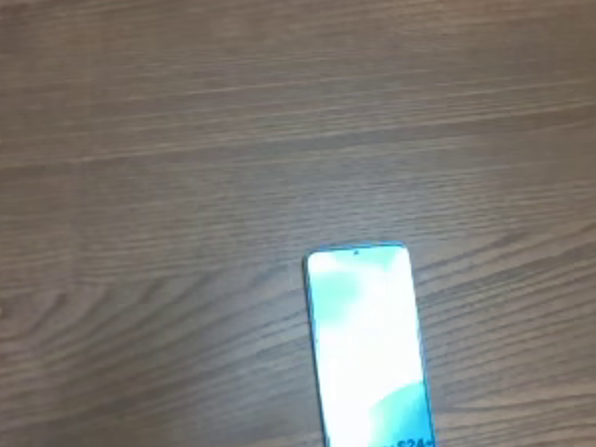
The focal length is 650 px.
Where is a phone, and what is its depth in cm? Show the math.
Pixel: (364, 308)
Edge pixels: (316, 366), (422, 351)
Span in pixels = sqrt((422 - 316)^2 + (366 - 351)^2) = 107 px
Physical span ≈ 7.6 cm
Depth = focal length * physical span / span in pixels = 650 * 7.6 / 107 = 46.2 cm
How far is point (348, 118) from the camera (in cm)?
49.1
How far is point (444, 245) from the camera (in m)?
0.489
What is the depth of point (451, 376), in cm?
47.2
